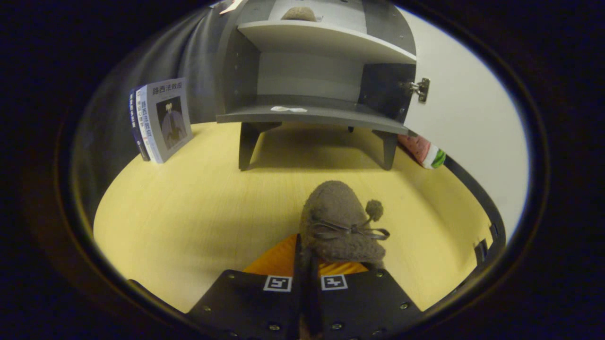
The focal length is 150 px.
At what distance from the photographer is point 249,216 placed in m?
0.202

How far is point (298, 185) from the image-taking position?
265 millimetres

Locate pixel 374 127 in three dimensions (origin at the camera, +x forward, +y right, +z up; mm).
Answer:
(241, 119, 97)

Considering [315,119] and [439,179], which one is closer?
[315,119]

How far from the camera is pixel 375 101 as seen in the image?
355 mm

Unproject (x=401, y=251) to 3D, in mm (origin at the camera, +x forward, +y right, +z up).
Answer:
(169, 139, -127)

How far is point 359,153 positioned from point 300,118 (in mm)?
221

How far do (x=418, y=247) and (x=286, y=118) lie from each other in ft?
1.022

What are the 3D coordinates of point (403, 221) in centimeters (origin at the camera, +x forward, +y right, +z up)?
(21.5, 16.4, -8.9)

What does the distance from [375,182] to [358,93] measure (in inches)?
14.67

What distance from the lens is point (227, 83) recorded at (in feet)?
0.601

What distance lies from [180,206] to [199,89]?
59.1cm

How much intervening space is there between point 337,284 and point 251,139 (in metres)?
0.286

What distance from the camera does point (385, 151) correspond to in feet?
1.059

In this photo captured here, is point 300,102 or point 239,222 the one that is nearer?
point 239,222

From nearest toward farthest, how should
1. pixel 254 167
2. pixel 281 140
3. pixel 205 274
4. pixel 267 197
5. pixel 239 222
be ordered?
pixel 205 274, pixel 239 222, pixel 267 197, pixel 254 167, pixel 281 140

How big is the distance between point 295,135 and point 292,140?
0.125 ft

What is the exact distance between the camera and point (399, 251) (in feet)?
0.558

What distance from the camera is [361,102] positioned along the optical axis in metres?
0.439

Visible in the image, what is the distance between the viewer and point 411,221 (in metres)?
0.215

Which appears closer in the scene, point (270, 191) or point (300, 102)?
point (270, 191)

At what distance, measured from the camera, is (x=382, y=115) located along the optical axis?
30.8 centimetres

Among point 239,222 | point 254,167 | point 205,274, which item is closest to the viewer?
point 205,274
